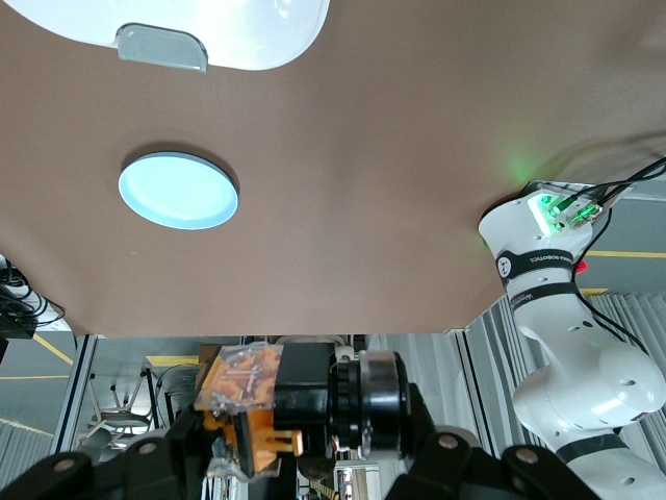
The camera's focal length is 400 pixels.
Input: How far is the spot at (545,317) from me, looking through this camera? In centimeters, please. Round it. Digits only.
Output: 62
Input: How far is the spot at (607,386) from me, looking through this camera? In centimeters, please. Round it. Digits only.
Output: 51
Input: How far is the spot at (558,104) from me, looking through this camera? In centimeters, please. Round it. Digits only.
Output: 57
Input: How far is the spot at (491,78) from me, looking through this camera? In centimeters, please. Round it. Digits only.
Output: 52
